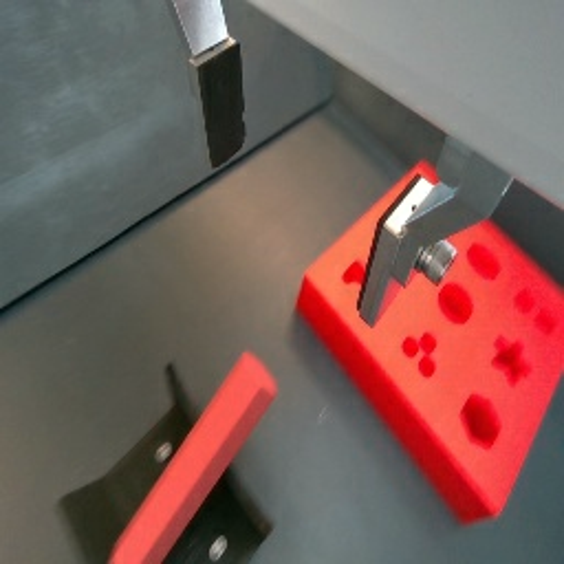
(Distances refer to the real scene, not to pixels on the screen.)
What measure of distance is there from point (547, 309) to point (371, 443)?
0.234 m

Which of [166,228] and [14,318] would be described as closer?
[14,318]

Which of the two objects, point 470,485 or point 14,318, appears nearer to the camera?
point 470,485

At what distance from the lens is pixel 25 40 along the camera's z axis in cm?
33.9

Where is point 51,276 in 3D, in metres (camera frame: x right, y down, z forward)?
(-0.237, -0.004, 0.361)

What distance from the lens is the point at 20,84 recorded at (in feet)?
1.110

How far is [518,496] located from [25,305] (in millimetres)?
519

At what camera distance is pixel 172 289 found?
38.2 cm

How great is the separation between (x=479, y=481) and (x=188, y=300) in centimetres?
30.4

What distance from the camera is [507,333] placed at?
35.9cm

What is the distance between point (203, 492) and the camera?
0.242m

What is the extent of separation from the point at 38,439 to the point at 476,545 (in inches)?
15.85

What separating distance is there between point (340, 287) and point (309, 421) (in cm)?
10.6

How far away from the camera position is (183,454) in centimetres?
23.8

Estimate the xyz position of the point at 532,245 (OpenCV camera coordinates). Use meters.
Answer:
(0.334, -0.035, 0.443)

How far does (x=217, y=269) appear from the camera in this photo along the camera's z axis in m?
0.401

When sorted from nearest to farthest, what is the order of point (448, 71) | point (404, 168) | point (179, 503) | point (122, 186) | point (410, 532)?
1. point (448, 71)
2. point (179, 503)
3. point (410, 532)
4. point (122, 186)
5. point (404, 168)

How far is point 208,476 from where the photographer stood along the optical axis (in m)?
0.237

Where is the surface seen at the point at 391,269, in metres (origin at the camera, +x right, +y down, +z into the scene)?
(0.039, -0.003, 0.116)

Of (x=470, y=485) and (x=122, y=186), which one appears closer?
(x=470, y=485)

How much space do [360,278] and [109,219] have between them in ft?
0.940

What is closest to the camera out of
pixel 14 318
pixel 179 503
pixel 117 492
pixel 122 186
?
pixel 179 503

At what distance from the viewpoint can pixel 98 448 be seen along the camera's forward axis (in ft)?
0.997
